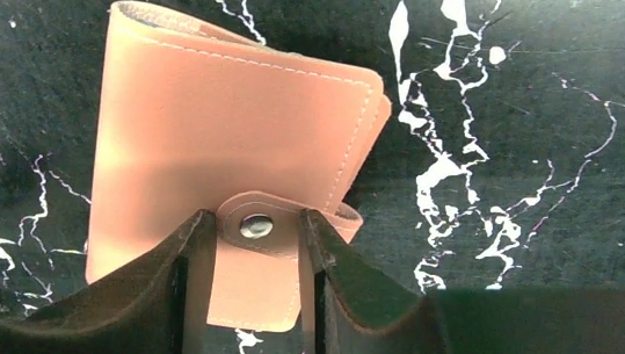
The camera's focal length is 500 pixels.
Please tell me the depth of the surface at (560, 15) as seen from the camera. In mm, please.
128 millimetres or so.
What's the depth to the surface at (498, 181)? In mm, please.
Roughly 159 millimetres from the viewpoint.
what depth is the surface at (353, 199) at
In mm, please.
Maybe 166 millimetres.
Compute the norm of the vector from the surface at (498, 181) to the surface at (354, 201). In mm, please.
Approximately 45 millimetres.
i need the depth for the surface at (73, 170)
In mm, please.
About 168 millimetres from the camera.
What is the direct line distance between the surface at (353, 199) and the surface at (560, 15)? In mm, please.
roughly 78 millimetres
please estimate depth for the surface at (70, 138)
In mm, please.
Approximately 160 millimetres.
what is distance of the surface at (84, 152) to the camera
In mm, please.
163 millimetres.
